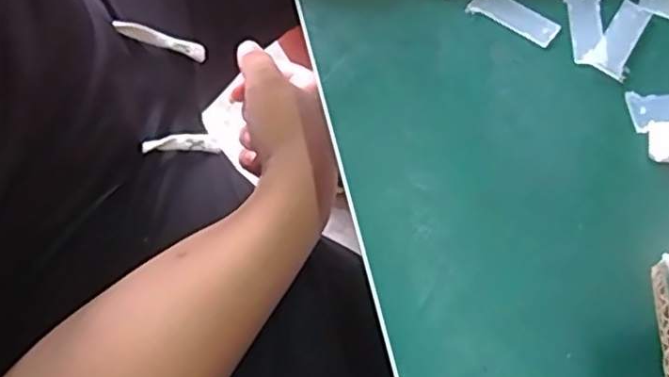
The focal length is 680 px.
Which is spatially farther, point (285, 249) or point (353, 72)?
point (285, 249)

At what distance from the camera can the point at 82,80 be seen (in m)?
0.427

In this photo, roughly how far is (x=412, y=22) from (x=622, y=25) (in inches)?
4.38

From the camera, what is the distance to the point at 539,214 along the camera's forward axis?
30.4 cm

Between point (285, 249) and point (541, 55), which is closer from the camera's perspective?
point (541, 55)

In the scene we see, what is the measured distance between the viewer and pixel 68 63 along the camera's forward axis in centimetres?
41.4

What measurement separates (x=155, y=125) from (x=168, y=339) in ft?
0.623

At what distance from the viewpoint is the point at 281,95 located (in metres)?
0.447

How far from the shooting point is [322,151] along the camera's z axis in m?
0.437

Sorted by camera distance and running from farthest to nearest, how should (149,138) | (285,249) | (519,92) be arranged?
(149,138) > (285,249) > (519,92)

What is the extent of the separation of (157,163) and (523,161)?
280mm

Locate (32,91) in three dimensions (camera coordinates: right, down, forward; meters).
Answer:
(-0.155, -0.051, 0.366)

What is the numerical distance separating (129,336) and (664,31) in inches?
12.82

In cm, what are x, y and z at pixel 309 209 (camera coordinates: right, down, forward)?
(-1.5, 1.2, 42.3)

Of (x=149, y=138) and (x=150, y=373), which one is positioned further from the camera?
(x=149, y=138)

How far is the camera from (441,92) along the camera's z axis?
0.338 m

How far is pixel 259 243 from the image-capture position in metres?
0.417

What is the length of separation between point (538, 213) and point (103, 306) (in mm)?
237

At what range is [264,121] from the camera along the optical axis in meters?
0.449

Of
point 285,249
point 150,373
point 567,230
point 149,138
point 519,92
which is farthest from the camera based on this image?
point 149,138

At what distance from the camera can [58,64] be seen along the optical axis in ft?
1.318

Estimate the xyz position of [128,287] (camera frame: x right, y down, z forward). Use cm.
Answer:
(-11.2, 5.3, 39.5)

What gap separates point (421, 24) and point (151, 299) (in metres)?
0.211
